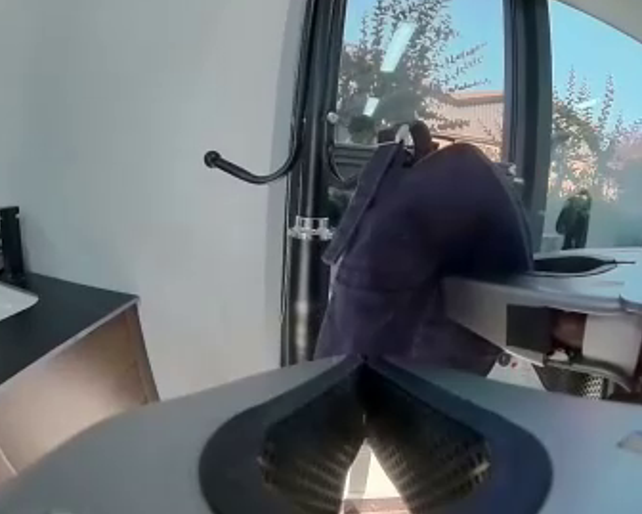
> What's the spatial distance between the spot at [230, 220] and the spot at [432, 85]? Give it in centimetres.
Approximately 74.1 centimetres.
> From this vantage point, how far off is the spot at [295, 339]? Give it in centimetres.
Estimated at 35.3 centimetres.
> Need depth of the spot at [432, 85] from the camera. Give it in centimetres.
Roughly 77.1 centimetres.
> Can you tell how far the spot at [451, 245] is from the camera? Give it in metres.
Looks like 0.137 metres.
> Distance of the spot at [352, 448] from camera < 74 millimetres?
Nope.
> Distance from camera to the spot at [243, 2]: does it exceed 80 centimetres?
Nope.
